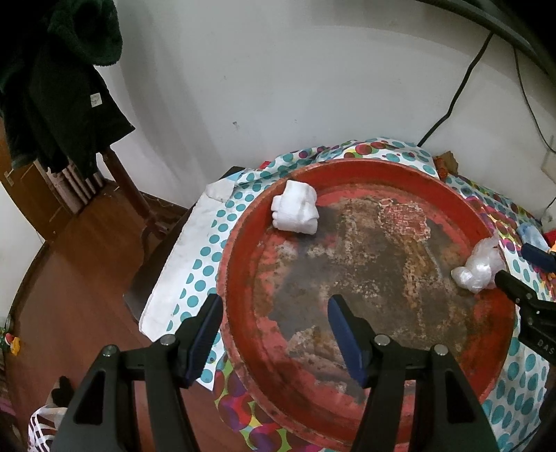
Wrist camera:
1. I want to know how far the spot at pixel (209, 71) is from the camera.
The spot at pixel (209, 71) sits about 397 millimeters away.
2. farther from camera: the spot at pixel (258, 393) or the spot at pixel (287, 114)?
The more distant is the spot at pixel (287, 114).
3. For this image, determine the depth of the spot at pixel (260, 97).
Maybe 411 millimeters.
